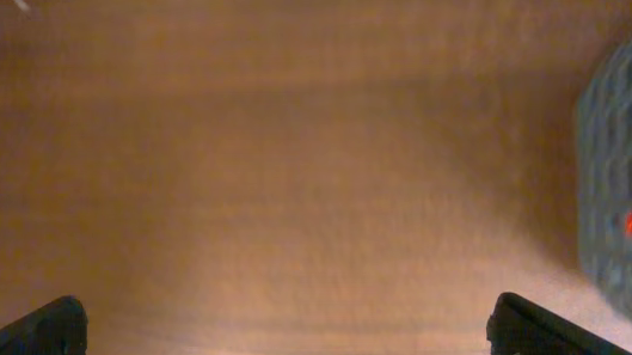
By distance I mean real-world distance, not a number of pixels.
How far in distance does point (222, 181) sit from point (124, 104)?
14.3 cm

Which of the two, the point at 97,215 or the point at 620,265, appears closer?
the point at 620,265

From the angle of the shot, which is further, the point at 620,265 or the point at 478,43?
the point at 478,43

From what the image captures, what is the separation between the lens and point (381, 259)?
0.37m

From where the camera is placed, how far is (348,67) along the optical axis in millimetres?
392

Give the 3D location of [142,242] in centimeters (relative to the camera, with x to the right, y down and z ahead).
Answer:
(-18.3, 6.8, 40.2)

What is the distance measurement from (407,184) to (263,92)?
17.3 cm

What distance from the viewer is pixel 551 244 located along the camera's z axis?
1.169ft

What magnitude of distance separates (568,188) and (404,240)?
154 mm

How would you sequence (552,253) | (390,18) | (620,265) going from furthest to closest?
(390,18), (552,253), (620,265)

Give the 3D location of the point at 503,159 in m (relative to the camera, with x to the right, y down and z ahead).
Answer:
(0.175, -0.017, 0.368)

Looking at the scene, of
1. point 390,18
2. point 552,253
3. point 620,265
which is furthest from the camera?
point 390,18

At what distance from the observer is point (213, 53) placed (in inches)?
16.16

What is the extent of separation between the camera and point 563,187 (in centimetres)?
35.9

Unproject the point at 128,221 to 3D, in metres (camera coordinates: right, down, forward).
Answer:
(-0.201, 0.047, 0.406)

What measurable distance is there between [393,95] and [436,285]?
0.610 feet

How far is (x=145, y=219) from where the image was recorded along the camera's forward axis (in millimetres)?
404

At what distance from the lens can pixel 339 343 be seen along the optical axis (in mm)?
371

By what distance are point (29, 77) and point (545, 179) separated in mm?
561

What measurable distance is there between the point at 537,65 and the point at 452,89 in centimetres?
8.0

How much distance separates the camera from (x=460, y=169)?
0.37 metres

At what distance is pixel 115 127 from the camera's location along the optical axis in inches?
16.41
